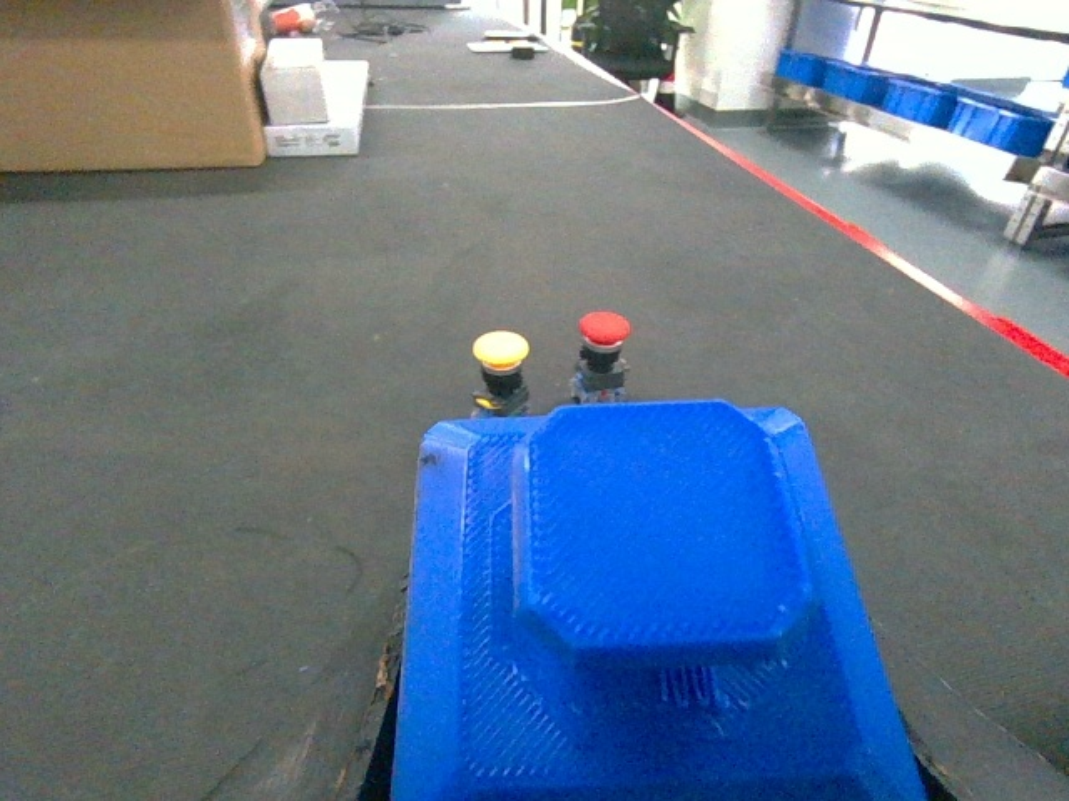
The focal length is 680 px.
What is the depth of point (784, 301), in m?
0.743
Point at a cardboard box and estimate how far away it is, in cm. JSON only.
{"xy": [336, 137], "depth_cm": 107.8}
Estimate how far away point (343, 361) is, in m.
0.612
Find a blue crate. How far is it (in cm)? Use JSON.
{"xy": [625, 688], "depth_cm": 6.3}
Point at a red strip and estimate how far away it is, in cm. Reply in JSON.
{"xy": [1004, 326], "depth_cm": 71.4}
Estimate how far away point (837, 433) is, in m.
0.553
